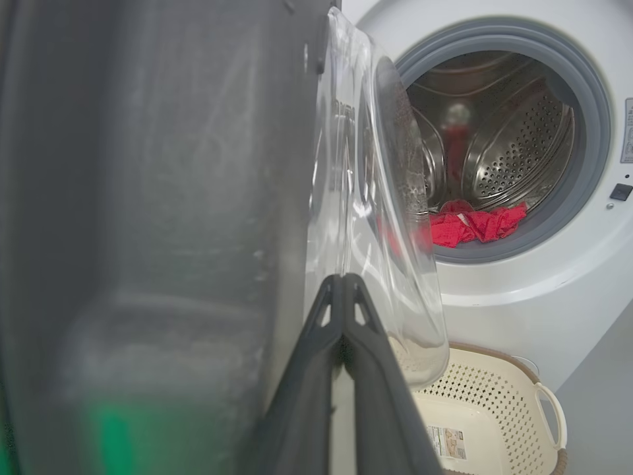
[request] ok so the point at x=438, y=80 and the point at x=545, y=301, which one is further away from the camera in this shot
Use a full sentence.
[reply] Comparing the point at x=545, y=301 and the point at x=438, y=80, the more distant object is the point at x=438, y=80.
[request] Can you tell how far the point at x=460, y=337 is from the camera? Measure in centimetres. Use a full sentence.
[reply] The camera is separated from the point at x=460, y=337 by 56.8 centimetres.
[request] What's the as-the-crow-flies distance from the point at x=460, y=337 to the point at x=545, y=301? Measure in centimetres. Use a full sentence.
[reply] The point at x=545, y=301 lies at a distance from the point at x=460, y=337 of about 15.6 centimetres.
[request] Depth of the point at x=578, y=305 from the viewer? Measure in centimetres. Use a full sentence.
[reply] As far as I can tell, the point at x=578, y=305 is 46.6 centimetres from the camera.
